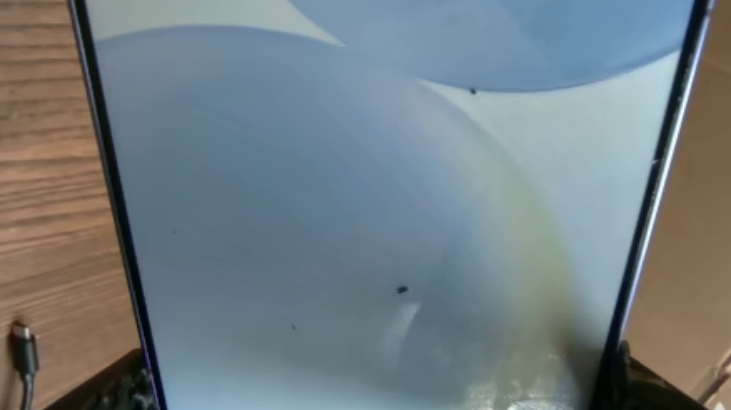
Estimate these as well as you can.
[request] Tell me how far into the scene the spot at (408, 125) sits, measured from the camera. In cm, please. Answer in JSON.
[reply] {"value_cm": 6.9}
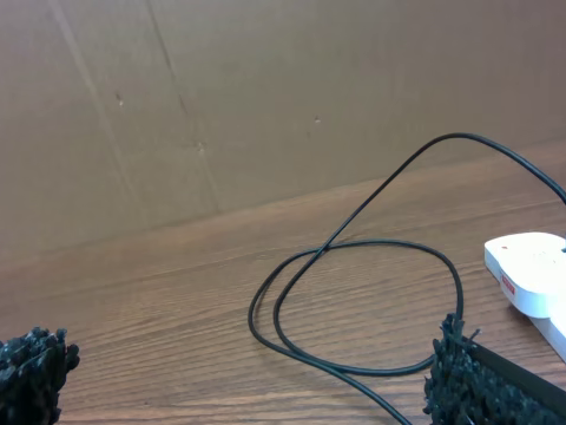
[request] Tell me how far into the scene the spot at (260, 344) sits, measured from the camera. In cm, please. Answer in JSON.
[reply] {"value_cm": 36.4}
